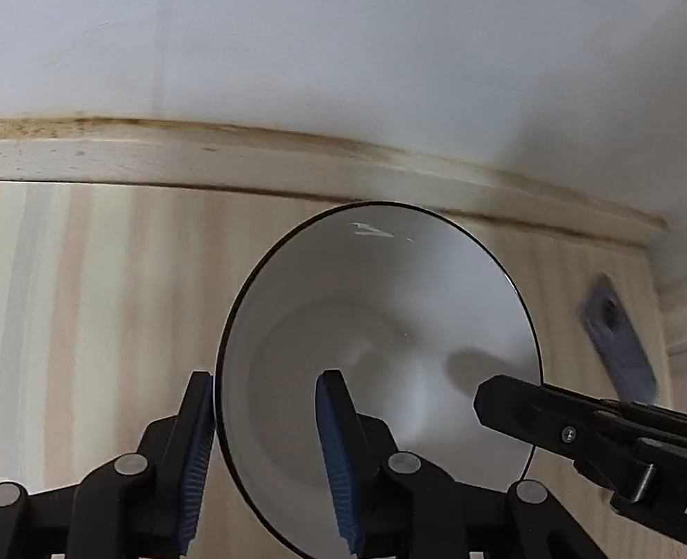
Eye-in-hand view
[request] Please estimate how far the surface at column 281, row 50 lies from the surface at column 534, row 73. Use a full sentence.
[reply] A straight line from the surface at column 281, row 50 to the surface at column 534, row 73 would be 0.154 metres long.
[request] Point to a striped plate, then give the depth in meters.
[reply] No striped plate in view, so I can't say.
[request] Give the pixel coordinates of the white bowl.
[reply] column 379, row 376
